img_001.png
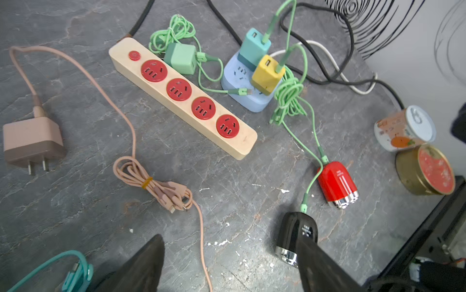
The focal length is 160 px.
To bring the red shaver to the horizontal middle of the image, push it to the left.
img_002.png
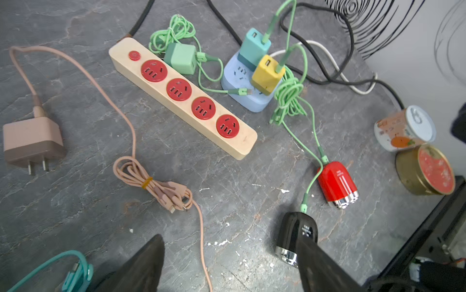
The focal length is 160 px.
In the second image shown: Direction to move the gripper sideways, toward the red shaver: right.
